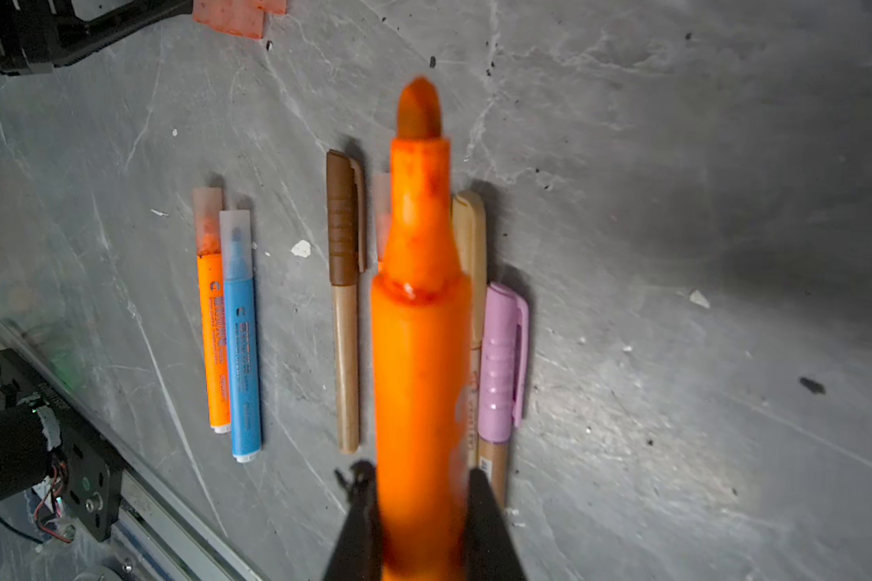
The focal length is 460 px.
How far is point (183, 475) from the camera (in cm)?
31.0
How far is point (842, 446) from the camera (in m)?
0.136
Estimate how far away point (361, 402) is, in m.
0.226
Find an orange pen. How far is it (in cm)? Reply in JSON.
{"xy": [422, 287], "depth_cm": 6.1}
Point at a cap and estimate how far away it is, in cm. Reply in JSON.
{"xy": [235, 219], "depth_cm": 25.0}
